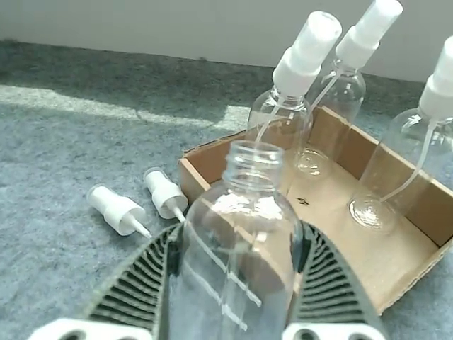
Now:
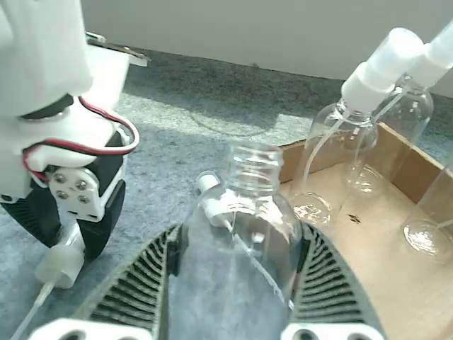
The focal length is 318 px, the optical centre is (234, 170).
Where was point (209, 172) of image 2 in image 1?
[156, 169]
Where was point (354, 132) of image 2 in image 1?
[290, 116]
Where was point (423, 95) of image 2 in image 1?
[355, 77]
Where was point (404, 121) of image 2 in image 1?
[341, 103]
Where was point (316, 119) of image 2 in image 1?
[254, 107]
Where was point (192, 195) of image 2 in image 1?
[140, 195]
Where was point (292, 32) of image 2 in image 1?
[235, 24]
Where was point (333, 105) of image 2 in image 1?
[267, 92]
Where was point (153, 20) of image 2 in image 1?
[90, 18]
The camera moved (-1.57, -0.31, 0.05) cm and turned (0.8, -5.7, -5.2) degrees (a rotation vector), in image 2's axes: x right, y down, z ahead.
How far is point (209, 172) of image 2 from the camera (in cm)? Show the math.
Same point in image 1: (156, 169)
Lens distortion: small
Corrected for the turn = (156, 169) rotated by (-0.8, 5.7, 5.2) degrees = (189, 168)
Shift in x = 189 - 209 = -20 px
Pixels from centre = 189 - 234 = -45 px
Depth = (focal length × move right - pixels from centre × move ahead) / shift = (318 × (-1.57) - (-45) × 0.05) / (-20) = (-499.26 - (-2.25)) / (-20) = -497.01 / (-20) = 24.9 cm
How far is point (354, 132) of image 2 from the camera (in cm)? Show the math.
Same point in image 1: (290, 116)
Lens distortion: small
Corrected for the turn = (290, 116) rotated by (-0.8, 5.7, 5.2) degrees = (328, 126)
Shift in x = 328 - 354 = -26 px
Pixels from centre = 328 - 234 = 94 px
Depth = (focal length × move right - pixels from centre × move ahead) / shift = (318 × (-1.57) - 94 × 0.05) / (-26) = (-499.26 - 4.7) / (-26) = -503.96 / (-26) = 19.4 cm
